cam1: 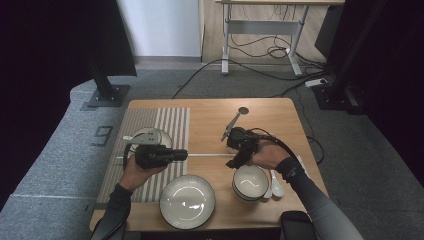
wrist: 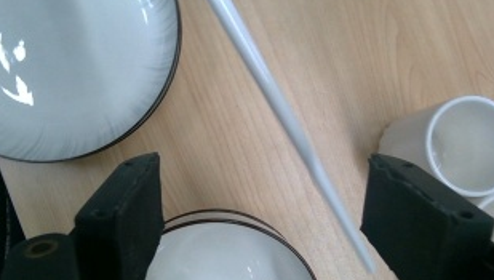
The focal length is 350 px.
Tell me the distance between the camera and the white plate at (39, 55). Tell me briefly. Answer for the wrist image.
Estimated at 25.1 centimetres.

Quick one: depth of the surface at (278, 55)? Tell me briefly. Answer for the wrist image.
Its depth is about 28.2 centimetres.

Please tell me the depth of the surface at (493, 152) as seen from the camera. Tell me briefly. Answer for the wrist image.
About 23.3 centimetres.

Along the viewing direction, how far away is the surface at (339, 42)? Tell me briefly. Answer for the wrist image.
About 28.8 centimetres.

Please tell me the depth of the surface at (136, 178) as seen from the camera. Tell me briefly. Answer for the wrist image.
The camera is 8.2 centimetres from the surface at (136, 178).

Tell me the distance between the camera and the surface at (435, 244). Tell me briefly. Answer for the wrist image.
Approximately 7.2 centimetres.

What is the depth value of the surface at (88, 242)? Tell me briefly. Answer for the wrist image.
It's about 6.7 centimetres away.

